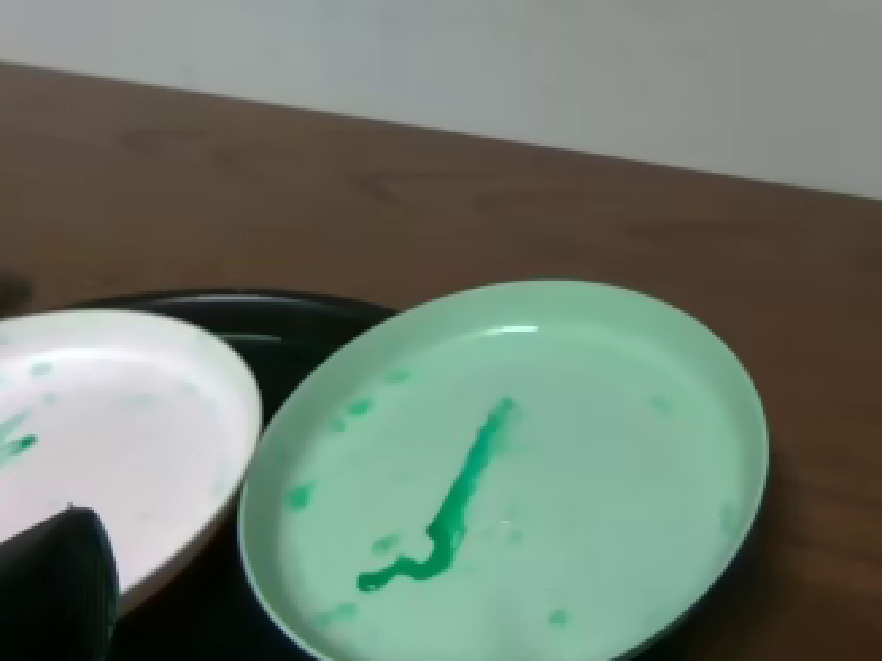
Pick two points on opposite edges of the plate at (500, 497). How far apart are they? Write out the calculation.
Actual size ≈ 18.0 cm
Edges: (244, 556), (765, 426)
Size in pixels = sqrt((765 - 244)^2 + (556 - 426)^2) = 537 px
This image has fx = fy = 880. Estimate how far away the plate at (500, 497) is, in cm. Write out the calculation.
Distance = focal length * actual size / size in pixels = 880 * 18.0 / 537 = 29.5 cm
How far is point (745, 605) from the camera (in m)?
0.30
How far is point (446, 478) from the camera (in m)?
0.32
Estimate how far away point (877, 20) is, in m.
0.54
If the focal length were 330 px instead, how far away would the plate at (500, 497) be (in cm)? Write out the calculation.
Distance = focal length * actual size / size in pixels = 330 * 18.0 / 537 = 11.1 cm
